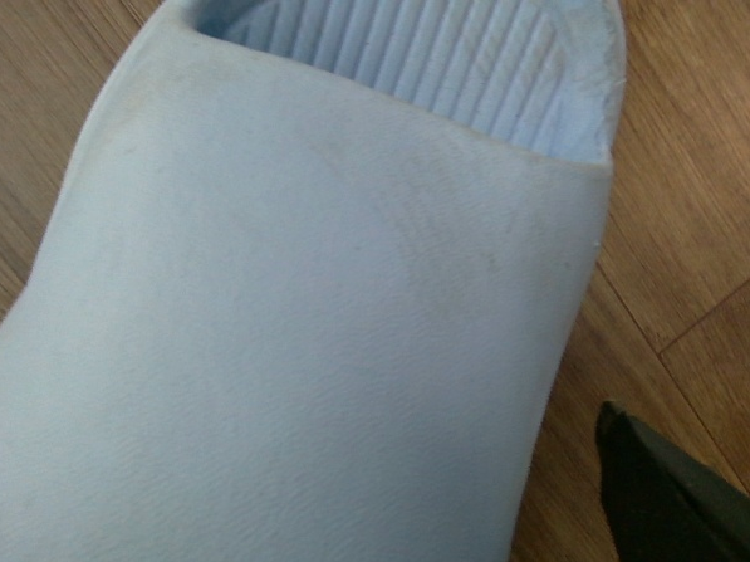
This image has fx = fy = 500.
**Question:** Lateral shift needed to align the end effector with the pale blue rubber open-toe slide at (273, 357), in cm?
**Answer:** left: 2.3 cm

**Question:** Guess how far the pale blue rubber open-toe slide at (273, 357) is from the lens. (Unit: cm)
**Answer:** approx. 6.2 cm

